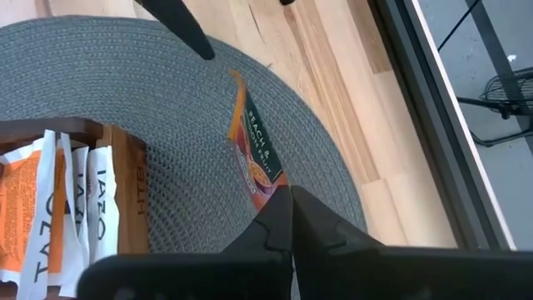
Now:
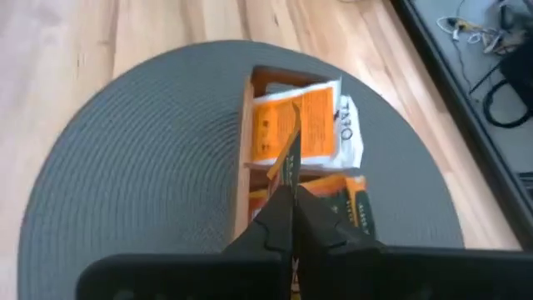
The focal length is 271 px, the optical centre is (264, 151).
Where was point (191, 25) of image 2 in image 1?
out of view
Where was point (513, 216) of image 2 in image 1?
[466, 240]
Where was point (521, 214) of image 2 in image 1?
[476, 242]
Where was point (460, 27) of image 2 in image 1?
out of view
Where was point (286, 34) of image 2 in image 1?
out of view
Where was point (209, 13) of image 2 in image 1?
out of view
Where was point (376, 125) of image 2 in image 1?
hidden
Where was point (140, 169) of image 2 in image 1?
out of view
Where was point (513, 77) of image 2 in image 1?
out of view
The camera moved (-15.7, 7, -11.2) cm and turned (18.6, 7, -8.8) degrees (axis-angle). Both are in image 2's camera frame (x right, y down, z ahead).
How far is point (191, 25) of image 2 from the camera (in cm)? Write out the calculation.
Match in image 1: out of view, so can't triangulate
Estimated depth ≈ 30.8 cm
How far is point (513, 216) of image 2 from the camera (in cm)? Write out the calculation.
Match in image 1: (466, 240)
Lens distortion: small
Without the rotation = (466, 240) rotated by (-18.6, -7, 8.8) degrees = (427, 373)
Shift in y = 373 - 216 = 157 px
Pixels from centre = 373 - 151 = 222 px
Depth = (focal length · move down - pixels from centre · move ahead) / shift = (271 · 7 - 222 · (-11.2)) / 157 = (1897 - (-2486.4)) / 157 = 4383.4 / 157 = 27.9 cm
